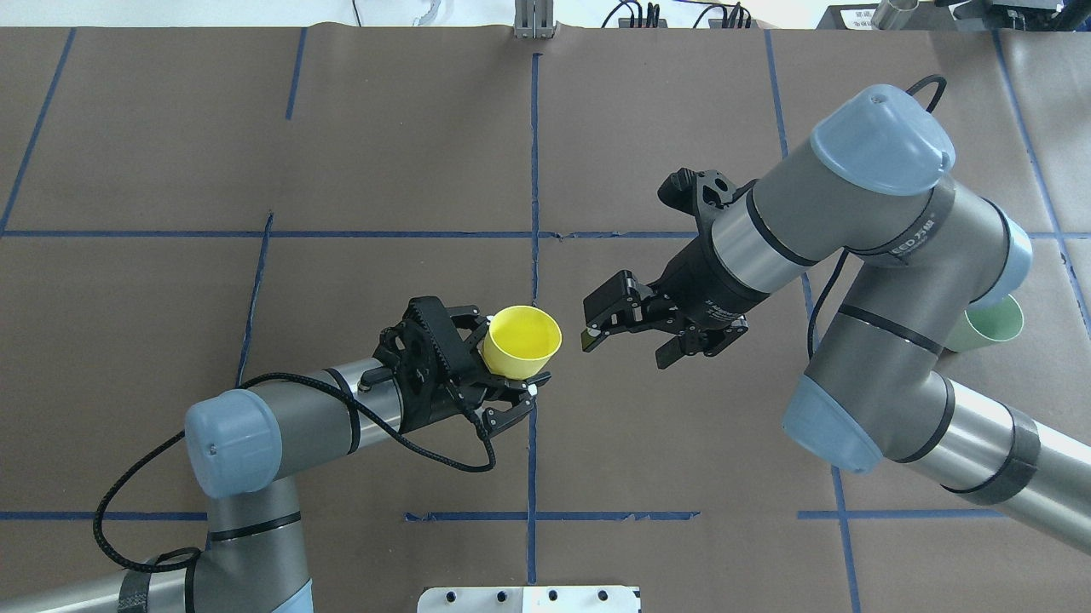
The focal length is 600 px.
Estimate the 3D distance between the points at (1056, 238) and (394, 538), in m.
1.05
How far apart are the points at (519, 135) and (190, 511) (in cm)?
70.3
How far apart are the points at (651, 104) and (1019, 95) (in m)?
0.62
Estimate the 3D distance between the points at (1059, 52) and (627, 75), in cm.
74.8
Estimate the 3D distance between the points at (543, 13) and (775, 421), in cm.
80.2
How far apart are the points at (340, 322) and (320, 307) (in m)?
0.04
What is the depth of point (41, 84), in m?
0.98
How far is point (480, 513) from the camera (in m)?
0.76
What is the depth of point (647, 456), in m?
0.78
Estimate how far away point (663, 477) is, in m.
0.78
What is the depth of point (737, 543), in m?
0.74
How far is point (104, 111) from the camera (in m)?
0.97
